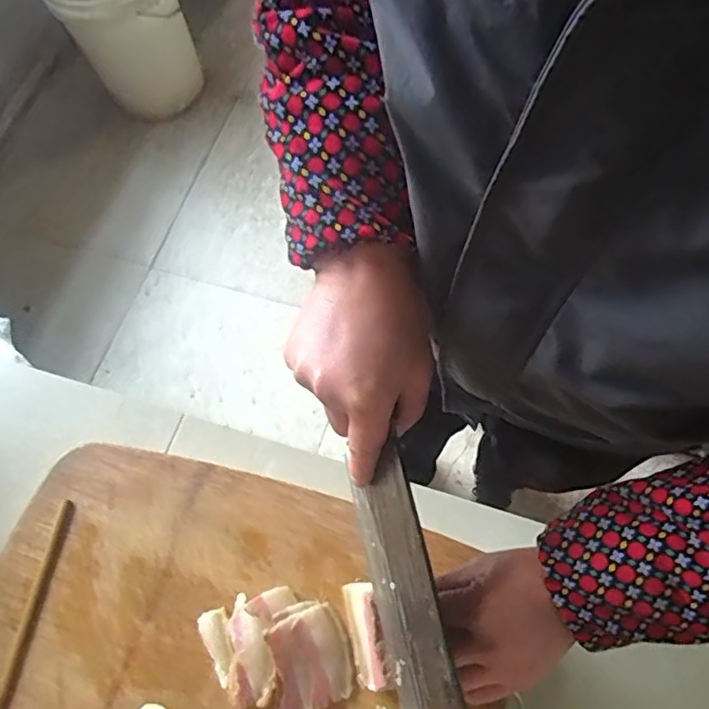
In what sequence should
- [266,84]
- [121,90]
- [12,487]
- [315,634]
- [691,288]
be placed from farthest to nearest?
[121,90], [12,487], [315,634], [266,84], [691,288]

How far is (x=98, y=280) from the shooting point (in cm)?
158.7

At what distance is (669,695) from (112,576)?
469mm

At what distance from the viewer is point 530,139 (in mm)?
228

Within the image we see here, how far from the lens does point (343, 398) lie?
34.3 centimetres

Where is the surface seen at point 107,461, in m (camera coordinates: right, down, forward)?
(-0.217, 0.097, 0.542)

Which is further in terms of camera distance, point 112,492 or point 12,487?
point 12,487

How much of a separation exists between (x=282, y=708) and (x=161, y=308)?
1247mm

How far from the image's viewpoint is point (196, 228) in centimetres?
163.7

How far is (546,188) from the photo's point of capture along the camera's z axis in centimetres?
24.0

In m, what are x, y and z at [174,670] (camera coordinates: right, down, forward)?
(-0.142, 0.251, 0.463)

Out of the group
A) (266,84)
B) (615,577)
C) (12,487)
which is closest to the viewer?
(615,577)

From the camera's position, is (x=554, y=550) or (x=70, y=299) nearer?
(x=554, y=550)

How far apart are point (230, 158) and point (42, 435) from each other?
4.148 ft

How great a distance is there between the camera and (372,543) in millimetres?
405

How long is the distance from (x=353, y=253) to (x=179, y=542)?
0.300 metres

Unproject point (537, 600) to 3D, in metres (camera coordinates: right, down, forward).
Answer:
(0.115, 0.154, 0.355)

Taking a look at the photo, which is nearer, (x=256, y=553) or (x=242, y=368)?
(x=256, y=553)

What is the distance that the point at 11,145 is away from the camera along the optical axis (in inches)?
74.72

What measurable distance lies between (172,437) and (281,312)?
2.928 ft

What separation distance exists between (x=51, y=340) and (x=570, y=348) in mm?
1439

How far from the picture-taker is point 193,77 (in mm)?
1840

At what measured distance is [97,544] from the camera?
1.681 feet
